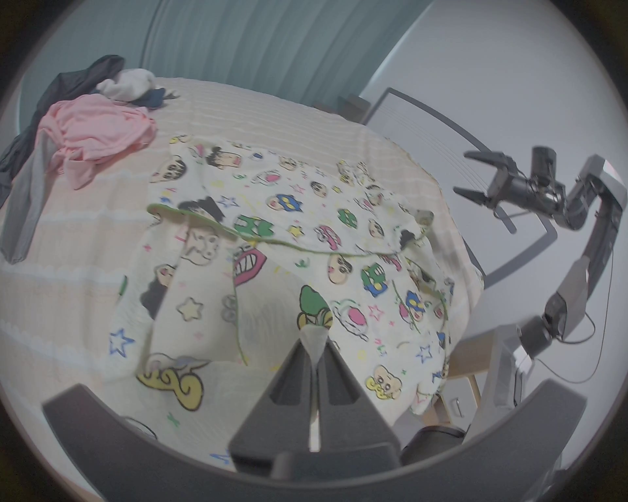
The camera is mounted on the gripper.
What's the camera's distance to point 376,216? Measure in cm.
Around 35.6 cm.
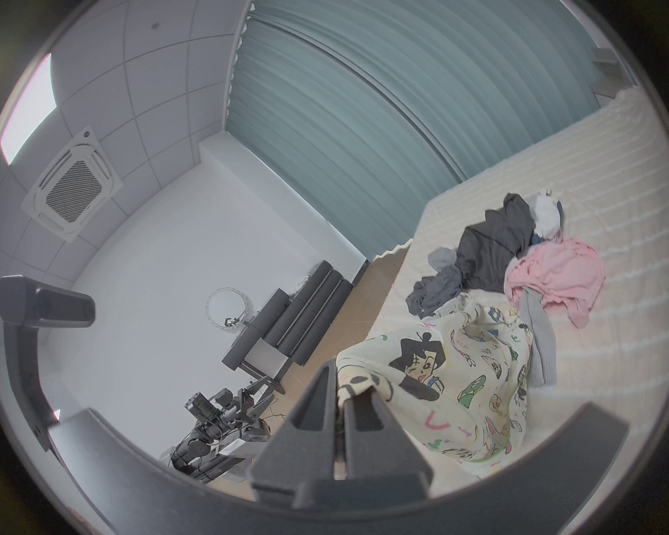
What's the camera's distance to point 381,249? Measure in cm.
Around 229.4 cm.
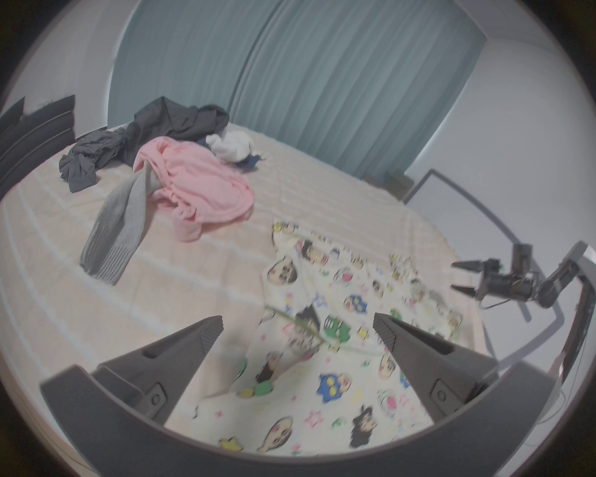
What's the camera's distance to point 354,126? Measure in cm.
Around 115.8 cm.
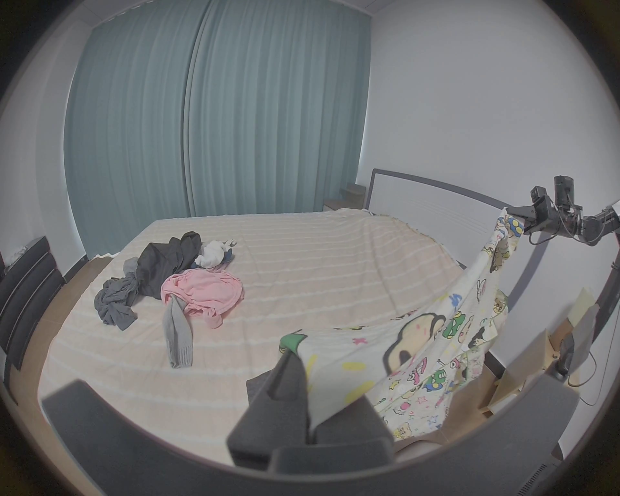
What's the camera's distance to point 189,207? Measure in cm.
Around 134.0 cm.
